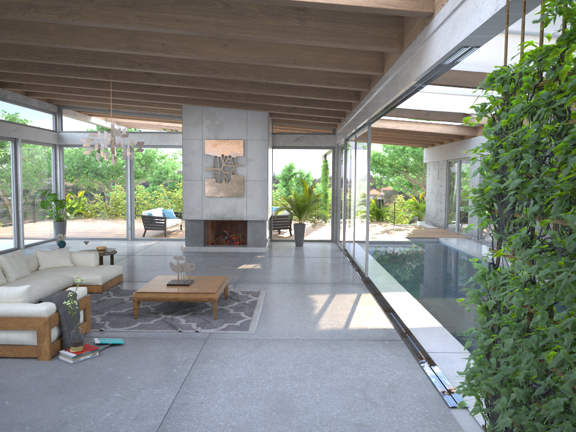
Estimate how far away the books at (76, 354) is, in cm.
487.3
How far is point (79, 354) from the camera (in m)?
4.870
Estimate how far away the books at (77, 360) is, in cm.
487.1
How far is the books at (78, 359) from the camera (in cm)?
486.9
